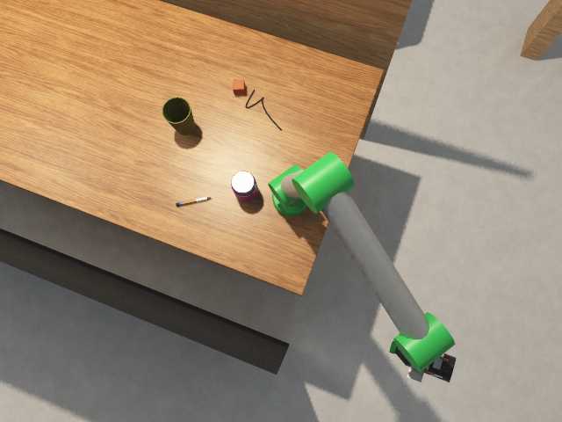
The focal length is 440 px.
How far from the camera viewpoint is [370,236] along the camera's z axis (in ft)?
2.806

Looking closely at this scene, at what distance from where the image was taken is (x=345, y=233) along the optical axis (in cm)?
84.9

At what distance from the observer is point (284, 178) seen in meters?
1.156

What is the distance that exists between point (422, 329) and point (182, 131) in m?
0.889

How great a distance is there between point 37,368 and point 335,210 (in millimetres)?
1770

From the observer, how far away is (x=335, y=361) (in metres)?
1.913

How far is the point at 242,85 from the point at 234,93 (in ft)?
0.132

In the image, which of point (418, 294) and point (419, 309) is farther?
point (418, 294)

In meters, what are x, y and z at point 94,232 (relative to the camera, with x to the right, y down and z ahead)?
(-0.886, 0.102, 2.098)

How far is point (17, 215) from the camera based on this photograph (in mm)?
2133

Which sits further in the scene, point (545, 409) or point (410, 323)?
point (545, 409)

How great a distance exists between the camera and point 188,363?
193.6cm

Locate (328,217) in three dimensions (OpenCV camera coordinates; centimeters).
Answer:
(9.2, 1.3, 85.3)

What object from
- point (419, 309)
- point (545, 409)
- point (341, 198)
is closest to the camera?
point (341, 198)

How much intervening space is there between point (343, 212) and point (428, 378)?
136.1 centimetres

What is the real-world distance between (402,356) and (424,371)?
2.35 inches

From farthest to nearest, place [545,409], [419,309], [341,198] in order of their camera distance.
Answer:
[545,409], [419,309], [341,198]

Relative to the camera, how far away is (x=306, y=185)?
816 mm

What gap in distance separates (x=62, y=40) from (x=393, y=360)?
5.826 ft

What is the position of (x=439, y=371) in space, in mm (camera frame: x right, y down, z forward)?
(377, 381, 1051)

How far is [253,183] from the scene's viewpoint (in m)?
1.244

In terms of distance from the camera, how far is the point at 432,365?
1057 millimetres
